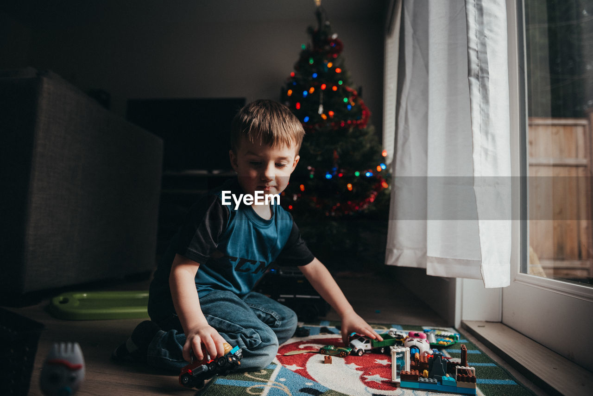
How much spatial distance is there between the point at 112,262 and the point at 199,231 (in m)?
1.08

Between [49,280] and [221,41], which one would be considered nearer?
[49,280]

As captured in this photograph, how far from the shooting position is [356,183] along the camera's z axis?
2.05m

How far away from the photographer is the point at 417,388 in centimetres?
63

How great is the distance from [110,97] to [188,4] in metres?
1.29

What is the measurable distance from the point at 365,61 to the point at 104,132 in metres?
2.70

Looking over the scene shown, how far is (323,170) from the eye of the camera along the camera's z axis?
6.73 feet

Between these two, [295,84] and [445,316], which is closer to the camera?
[445,316]

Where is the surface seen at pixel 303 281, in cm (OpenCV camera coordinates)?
(2, 27, 117)

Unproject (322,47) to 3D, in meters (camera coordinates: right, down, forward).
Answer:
(0.16, -0.95, 2.28)

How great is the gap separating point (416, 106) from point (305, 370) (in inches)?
34.0

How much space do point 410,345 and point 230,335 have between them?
1.26ft

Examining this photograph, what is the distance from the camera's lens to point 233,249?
2.64 feet

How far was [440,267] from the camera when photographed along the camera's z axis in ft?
3.07

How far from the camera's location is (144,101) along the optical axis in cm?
366

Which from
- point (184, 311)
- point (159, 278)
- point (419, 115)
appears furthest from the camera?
point (419, 115)

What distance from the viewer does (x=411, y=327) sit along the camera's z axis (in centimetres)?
107

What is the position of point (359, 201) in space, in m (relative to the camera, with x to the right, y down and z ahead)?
(0.36, 0.02, 2.04)

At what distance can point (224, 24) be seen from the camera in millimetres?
3746

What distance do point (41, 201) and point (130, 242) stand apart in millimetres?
559

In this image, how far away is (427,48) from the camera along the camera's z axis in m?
1.14

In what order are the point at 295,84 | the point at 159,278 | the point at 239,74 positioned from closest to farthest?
the point at 159,278, the point at 295,84, the point at 239,74

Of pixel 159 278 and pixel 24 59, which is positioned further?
pixel 24 59
